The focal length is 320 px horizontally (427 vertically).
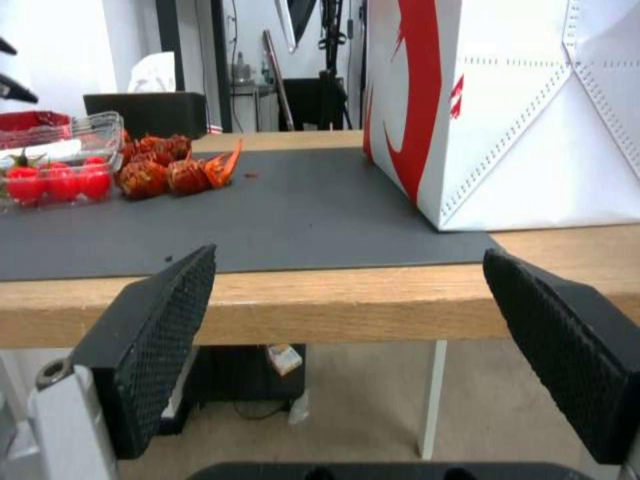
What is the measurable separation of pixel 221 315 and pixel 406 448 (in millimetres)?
1074

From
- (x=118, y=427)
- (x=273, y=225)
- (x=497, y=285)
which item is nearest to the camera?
(x=118, y=427)

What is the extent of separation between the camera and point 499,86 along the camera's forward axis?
23.1 cm

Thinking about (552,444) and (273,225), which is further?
(552,444)

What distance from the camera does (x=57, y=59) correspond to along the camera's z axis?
73.7 centimetres

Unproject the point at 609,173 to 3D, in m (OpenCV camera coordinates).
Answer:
(0.232, -0.041, 0.259)

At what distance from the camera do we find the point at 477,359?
1372 millimetres

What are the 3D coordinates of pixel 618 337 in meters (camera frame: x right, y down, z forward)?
(0.067, 0.016, 0.073)

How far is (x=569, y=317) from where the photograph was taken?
8.1cm

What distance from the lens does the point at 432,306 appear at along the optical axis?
0.19 meters

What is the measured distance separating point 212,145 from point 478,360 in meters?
1.25

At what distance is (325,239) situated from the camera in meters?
0.26

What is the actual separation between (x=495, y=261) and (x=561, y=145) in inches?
7.67

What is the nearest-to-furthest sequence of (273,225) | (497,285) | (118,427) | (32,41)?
(118,427), (497,285), (273,225), (32,41)

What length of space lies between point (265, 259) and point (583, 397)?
0.19m

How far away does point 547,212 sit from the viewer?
261mm

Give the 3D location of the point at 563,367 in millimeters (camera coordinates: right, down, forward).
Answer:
(62, 24, 82)

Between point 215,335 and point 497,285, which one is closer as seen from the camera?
point 497,285

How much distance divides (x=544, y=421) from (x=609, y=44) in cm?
122.3

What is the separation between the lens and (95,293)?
0.20 m

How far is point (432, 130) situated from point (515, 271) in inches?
6.85

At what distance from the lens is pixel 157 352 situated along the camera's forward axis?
0.08 metres

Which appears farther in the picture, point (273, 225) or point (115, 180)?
point (115, 180)
